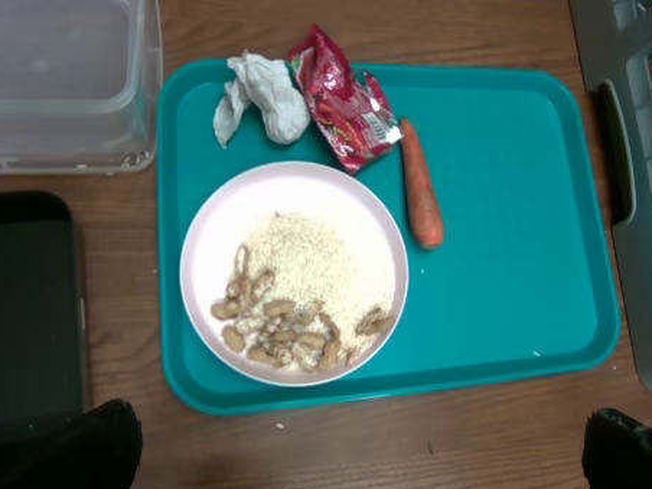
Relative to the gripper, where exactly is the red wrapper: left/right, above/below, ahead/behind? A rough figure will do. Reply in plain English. That's 14 mm to the left, 13 mm up and 375 mm forward.
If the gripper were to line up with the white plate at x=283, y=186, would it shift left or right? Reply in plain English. Left, that's it.
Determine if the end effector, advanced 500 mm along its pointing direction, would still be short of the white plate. No
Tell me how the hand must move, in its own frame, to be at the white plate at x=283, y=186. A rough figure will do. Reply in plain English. Measured from the fingertips in the gripper's own frame, the white plate at x=283, y=186 lies 69 mm to the left, 48 mm down and 319 mm forward.
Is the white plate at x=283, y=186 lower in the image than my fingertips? No.
